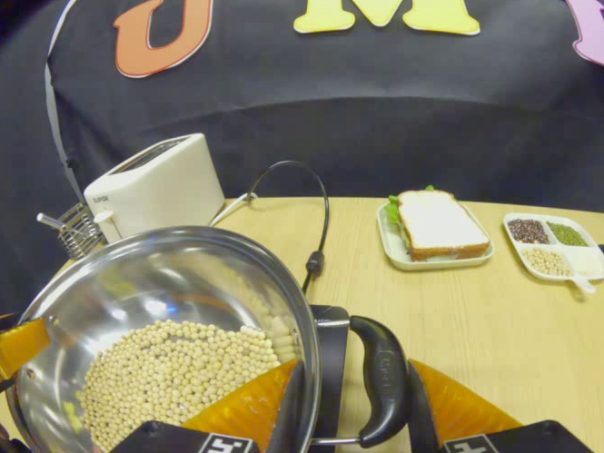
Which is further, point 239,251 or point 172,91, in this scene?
point 172,91

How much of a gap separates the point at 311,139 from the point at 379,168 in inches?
6.22

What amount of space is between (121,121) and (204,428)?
71.0 cm

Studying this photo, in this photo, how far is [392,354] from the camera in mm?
110

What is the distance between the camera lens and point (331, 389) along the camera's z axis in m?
0.17

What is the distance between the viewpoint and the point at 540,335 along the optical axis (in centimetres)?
21.0

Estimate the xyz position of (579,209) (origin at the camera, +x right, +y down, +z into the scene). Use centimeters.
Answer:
(68.6, -7.6, 48.9)

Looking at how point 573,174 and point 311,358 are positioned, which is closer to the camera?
point 311,358

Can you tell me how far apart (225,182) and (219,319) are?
19.50 inches

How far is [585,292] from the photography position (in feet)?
0.77

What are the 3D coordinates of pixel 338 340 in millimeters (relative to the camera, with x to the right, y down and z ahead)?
(26, 100, 209)

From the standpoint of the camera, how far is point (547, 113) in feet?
1.34

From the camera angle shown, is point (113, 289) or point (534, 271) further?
point (534, 271)

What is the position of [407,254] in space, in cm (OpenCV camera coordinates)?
(13.3, 3.9, 35.1)

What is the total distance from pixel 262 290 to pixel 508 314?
25.9 centimetres

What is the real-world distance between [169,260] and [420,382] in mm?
228

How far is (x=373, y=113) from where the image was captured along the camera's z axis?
0.53 metres

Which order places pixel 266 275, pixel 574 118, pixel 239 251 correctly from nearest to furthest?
pixel 266 275 < pixel 239 251 < pixel 574 118

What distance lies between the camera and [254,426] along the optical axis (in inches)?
3.03

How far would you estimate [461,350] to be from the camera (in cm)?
22.3

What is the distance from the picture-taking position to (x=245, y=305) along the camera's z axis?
0.22 metres

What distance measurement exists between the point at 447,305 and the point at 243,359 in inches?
8.67

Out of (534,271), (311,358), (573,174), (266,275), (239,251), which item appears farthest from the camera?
(573,174)
